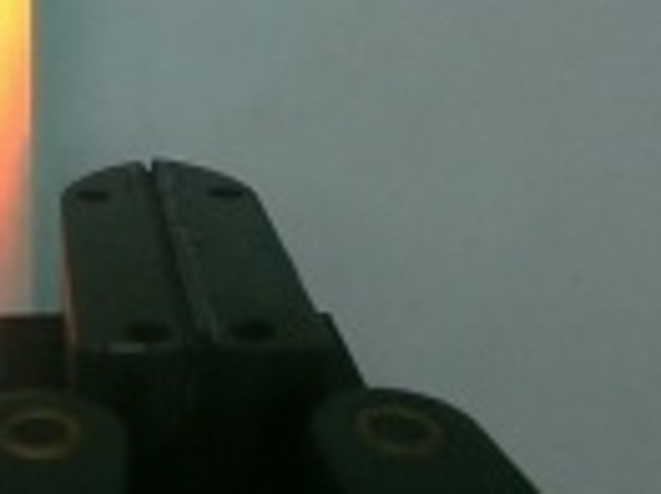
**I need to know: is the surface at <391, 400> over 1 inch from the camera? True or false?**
true

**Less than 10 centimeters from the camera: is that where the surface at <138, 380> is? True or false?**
true

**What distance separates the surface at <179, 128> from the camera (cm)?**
12.2 centimeters

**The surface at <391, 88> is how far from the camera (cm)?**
13.1 centimeters

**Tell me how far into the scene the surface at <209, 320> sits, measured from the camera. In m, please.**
0.077 meters

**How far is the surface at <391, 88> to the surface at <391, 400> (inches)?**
2.4 inches

